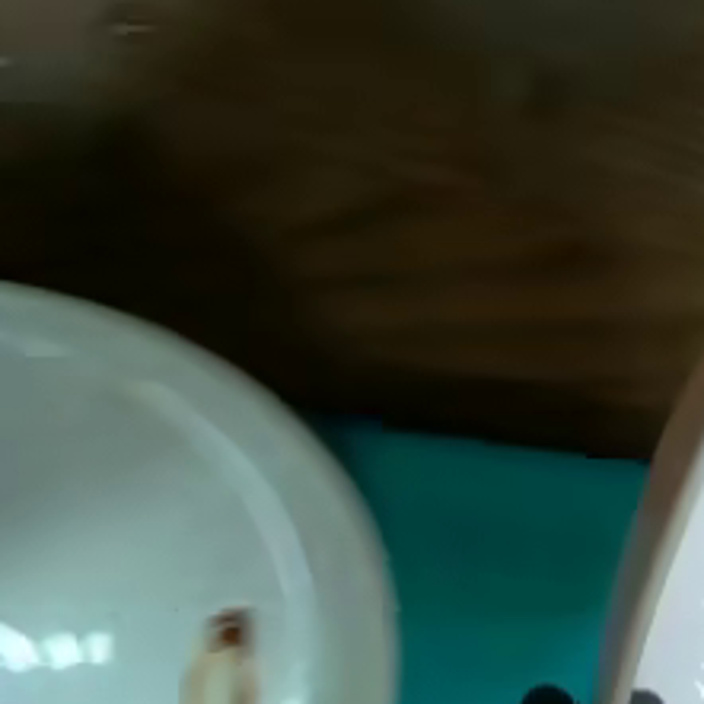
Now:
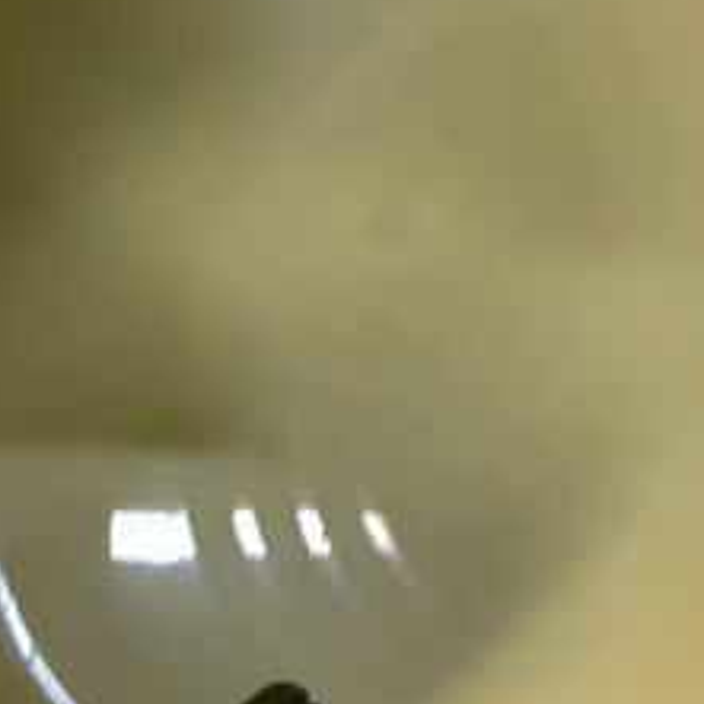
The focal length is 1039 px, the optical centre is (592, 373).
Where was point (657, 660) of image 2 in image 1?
out of view
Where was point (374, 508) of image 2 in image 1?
out of view
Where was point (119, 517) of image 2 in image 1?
out of view
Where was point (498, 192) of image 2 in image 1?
out of view
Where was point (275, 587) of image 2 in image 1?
out of view
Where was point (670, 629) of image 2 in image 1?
out of view
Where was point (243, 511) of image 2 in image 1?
out of view
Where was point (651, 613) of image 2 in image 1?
out of view
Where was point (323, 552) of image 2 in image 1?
out of view
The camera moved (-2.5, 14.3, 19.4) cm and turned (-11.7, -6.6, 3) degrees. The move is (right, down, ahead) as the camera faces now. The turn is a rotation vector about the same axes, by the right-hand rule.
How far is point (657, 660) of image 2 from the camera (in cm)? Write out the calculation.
Match in image 1: out of view, so can't triangulate
Depth by eye ≈ 15.0 cm
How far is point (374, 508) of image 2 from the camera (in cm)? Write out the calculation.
Match in image 1: out of view, so can't triangulate
Depth by eye ≈ 12.3 cm
